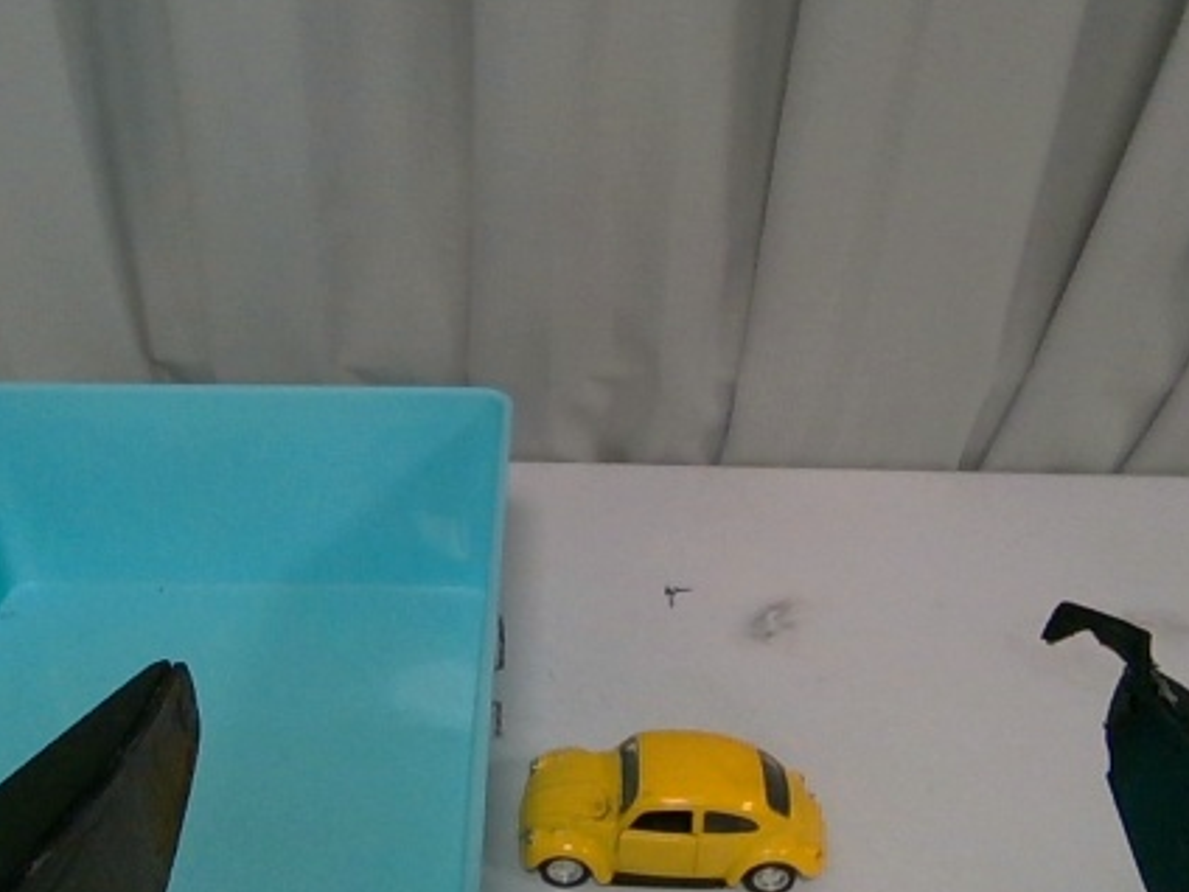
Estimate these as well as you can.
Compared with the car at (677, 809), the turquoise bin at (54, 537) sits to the left in the photo.
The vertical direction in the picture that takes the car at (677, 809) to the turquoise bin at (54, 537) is up.
